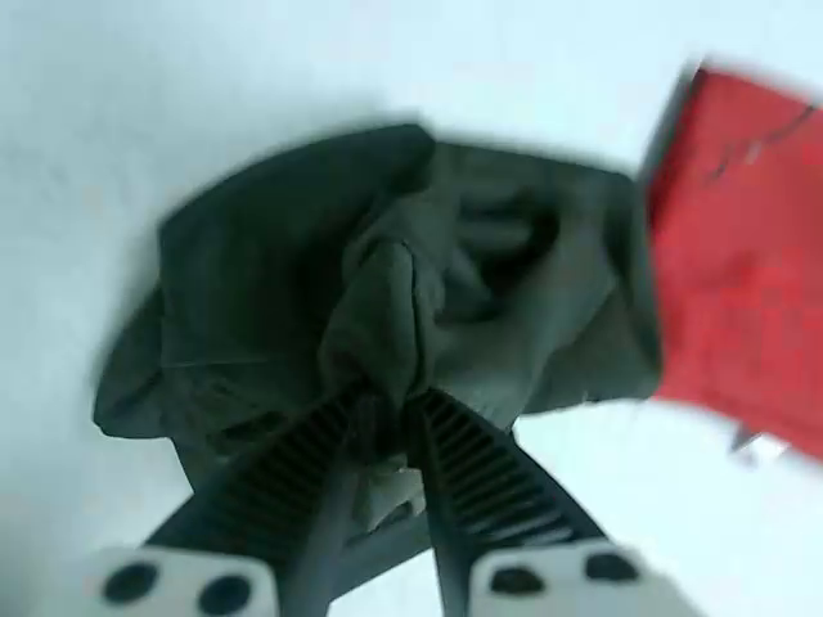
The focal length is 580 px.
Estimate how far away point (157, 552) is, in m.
0.08
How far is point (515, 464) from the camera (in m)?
0.10
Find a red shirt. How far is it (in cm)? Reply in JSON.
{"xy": [741, 259], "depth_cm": 23.2}
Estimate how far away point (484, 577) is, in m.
0.07
